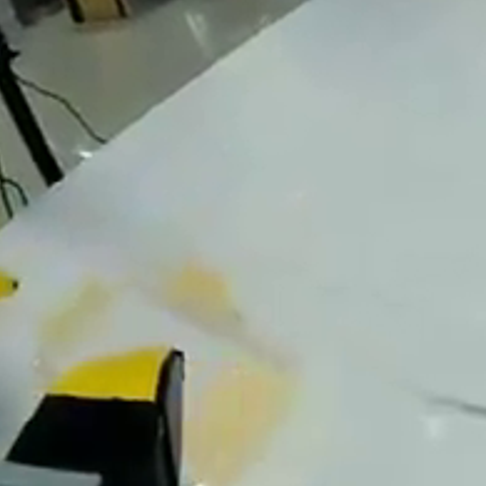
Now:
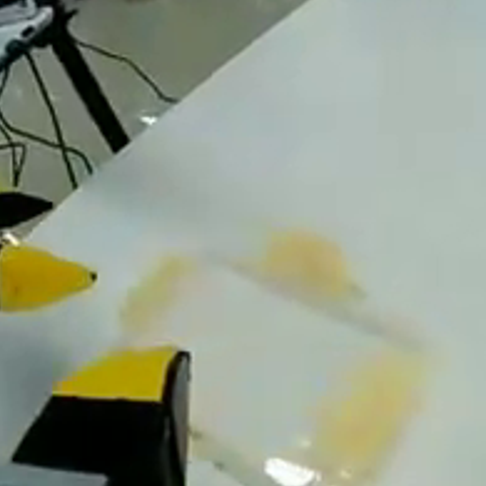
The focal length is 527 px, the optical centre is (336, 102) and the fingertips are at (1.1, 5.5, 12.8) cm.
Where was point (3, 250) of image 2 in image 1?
out of view
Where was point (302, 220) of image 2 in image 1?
[210, 253]
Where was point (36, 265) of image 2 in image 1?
out of view
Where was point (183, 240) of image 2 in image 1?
[103, 266]
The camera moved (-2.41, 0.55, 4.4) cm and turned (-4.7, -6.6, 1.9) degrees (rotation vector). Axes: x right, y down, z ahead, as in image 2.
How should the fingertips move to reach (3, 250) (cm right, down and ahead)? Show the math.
Same point in image 1: out of view, so can't triangulate
Depth by eye ≈ 18.7 cm
Right of the camera ≈ -14.3 cm
Down from the camera ≈ 6.3 cm
From the fingertips = (right, down, depth) - fingertips = (-14.3, 6.3, 18.7) - (1.1, 5.5, 12.8) = (-15.4, 0.8, 5.9) cm
Between the fingers? no
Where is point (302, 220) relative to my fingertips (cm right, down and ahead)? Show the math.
Same point in image 1: (210, 253)
Lens distortion: too large to triangulate
Depth by eye ≈ 33.9 cm
Right of the camera = (x - centre x) * depth / focal length = (302 - 336) * 33.9 / 527 = -2.2 cm
Down from the camera = (y - centre y) * depth / focal length = (220 - 102) * 33.9 / 527 = 7.6 cm
From the fingertips = (right, down, depth) - fingertips = (-2.2, 7.6, 33.9) - (1.1, 5.5, 12.8) = (-3.3, 2.1, 21.1) cm
Between the fingers? no
